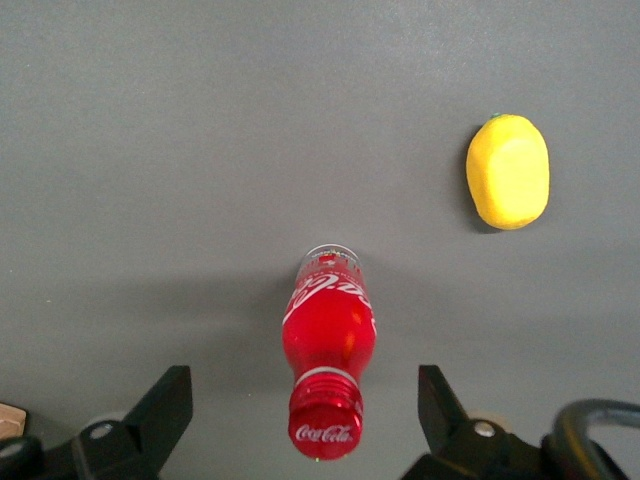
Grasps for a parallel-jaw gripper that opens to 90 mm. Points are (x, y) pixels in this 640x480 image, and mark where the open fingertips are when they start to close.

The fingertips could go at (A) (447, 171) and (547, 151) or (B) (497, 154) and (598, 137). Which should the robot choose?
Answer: A

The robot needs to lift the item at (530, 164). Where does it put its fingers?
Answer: [[443, 174], [554, 182]]

